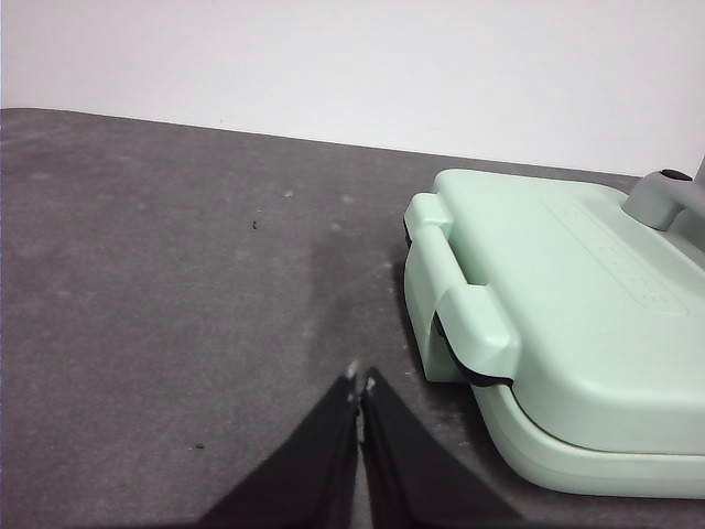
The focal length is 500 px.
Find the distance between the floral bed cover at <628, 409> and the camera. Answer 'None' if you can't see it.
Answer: None
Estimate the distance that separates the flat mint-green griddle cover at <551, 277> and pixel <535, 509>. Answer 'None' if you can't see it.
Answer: Between the flat mint-green griddle cover at <551, 277> and pixel <535, 509>, the distance is 11.6 centimeters.
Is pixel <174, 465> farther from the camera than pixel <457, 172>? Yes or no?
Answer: no
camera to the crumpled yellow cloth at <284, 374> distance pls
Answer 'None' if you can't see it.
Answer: None
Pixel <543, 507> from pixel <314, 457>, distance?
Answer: The distance of pixel <543, 507> from pixel <314, 457> is about 21.1 centimeters.
